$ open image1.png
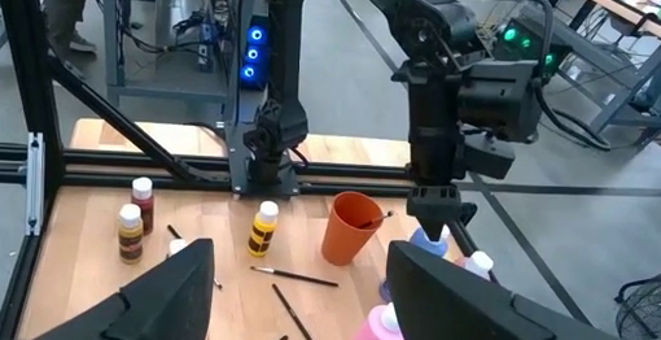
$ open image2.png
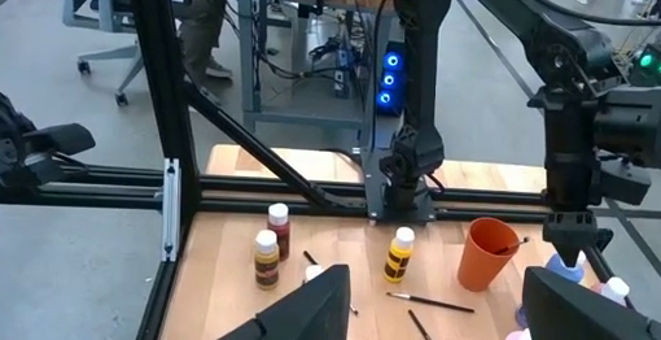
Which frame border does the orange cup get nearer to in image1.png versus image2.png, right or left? left
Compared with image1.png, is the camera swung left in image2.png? yes
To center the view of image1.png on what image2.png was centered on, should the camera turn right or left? left
